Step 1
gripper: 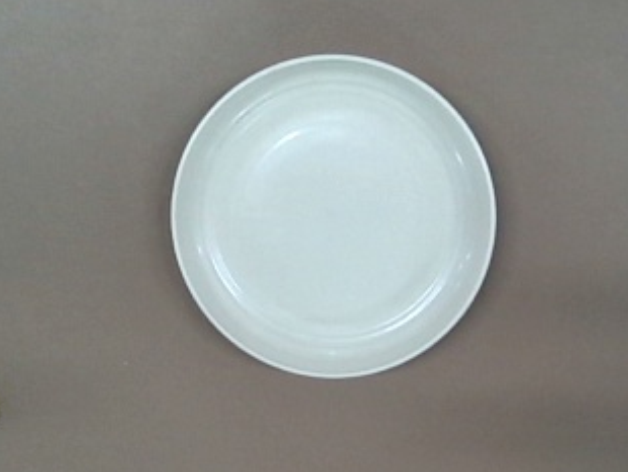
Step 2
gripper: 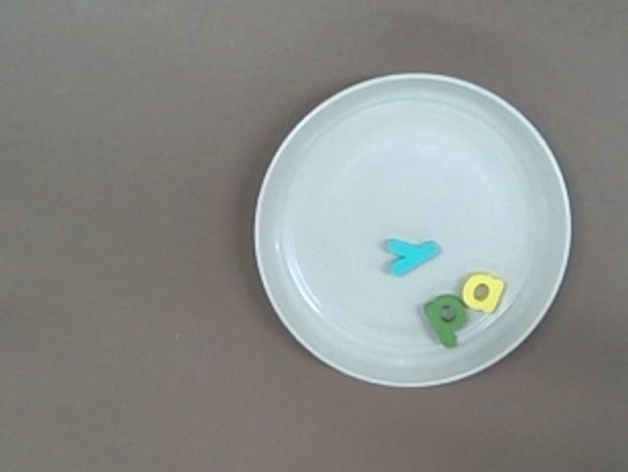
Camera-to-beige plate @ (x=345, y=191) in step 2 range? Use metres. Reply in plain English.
From the lens, the beige plate @ (x=345, y=191) in step 2 is about 0.507m away.
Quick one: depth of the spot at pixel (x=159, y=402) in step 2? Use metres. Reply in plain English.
Looking through the camera, the spot at pixel (x=159, y=402) in step 2 is about 0.547m away.
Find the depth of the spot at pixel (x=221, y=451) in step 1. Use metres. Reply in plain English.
The distance between the lens and the spot at pixel (x=221, y=451) in step 1 is 0.538m.
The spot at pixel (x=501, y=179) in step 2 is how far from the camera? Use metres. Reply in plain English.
Relative to the camera, the spot at pixel (x=501, y=179) in step 2 sits at a depth of 0.498m.
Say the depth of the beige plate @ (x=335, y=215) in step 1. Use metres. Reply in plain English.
The distance from the camera to the beige plate @ (x=335, y=215) in step 1 is 0.501m.
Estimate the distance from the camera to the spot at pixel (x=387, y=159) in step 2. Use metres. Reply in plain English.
The spot at pixel (x=387, y=159) in step 2 sits 0.503m from the camera.
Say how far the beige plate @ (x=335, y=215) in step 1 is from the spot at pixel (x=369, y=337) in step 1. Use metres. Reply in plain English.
From the beige plate @ (x=335, y=215) in step 1 to the spot at pixel (x=369, y=337) in step 1 it is 0.082m.
